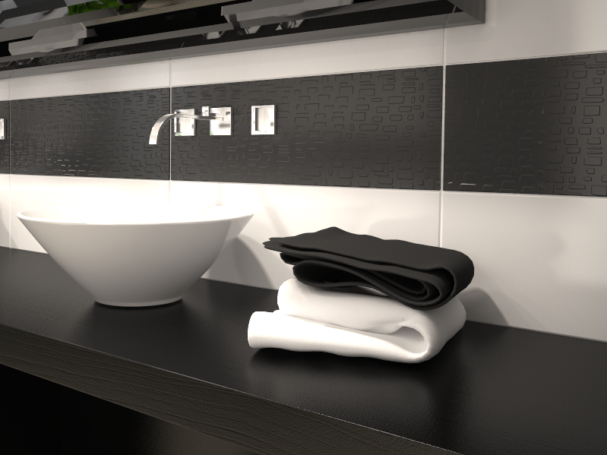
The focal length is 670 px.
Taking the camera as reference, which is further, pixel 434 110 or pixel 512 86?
pixel 434 110

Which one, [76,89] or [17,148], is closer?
[76,89]

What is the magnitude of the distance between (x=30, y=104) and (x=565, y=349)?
6.39 feet

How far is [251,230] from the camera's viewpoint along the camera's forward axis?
6.01 feet

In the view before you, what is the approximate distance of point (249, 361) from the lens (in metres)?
1.16

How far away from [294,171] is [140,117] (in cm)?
61

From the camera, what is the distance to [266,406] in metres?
0.99

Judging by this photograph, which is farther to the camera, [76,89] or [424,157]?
[76,89]

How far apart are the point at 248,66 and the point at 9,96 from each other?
45.6 inches

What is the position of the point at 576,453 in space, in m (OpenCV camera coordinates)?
(0.32, 0.27, 0.83)

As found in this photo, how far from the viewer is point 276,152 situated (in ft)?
5.78

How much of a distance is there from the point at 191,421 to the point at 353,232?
2.32ft

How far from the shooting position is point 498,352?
1.25m

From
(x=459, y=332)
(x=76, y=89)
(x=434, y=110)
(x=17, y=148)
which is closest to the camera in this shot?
(x=459, y=332)

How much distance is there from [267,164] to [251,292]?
1.11 feet

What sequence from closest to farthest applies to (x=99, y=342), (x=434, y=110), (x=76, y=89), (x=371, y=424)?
1. (x=371, y=424)
2. (x=99, y=342)
3. (x=434, y=110)
4. (x=76, y=89)

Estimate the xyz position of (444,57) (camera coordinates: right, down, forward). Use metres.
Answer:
(0.31, -0.38, 1.49)

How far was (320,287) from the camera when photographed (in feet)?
4.14

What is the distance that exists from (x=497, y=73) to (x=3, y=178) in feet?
6.22

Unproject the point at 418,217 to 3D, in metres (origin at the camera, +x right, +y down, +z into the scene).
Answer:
(0.26, -0.02, 1.55)

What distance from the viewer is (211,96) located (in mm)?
1878

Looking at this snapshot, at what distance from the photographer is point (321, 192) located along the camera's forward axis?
66.6 inches

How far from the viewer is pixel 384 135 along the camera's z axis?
1580mm
